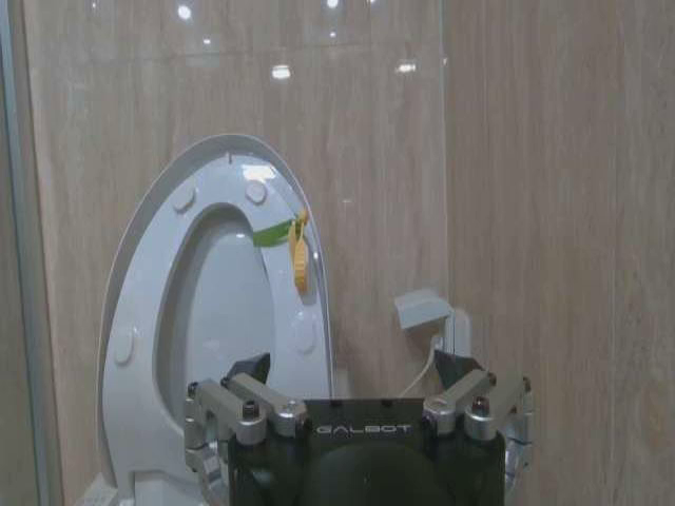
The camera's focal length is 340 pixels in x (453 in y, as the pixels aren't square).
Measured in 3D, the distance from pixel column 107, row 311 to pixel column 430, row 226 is 71.3 centimetres.
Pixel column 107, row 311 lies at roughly 60.3 centimetres from the camera.
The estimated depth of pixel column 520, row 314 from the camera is 49.0 centimetres.
